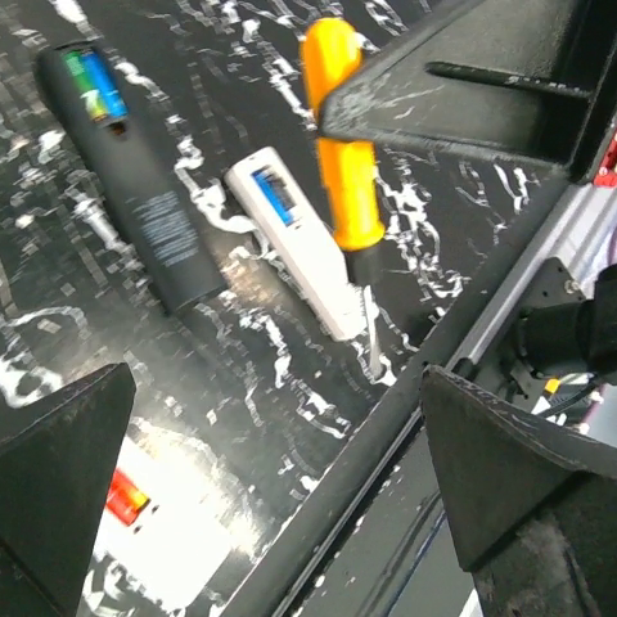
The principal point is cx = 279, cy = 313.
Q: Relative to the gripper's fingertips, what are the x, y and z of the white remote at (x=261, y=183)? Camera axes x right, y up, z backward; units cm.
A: (-1.1, 11.1, -20.3)
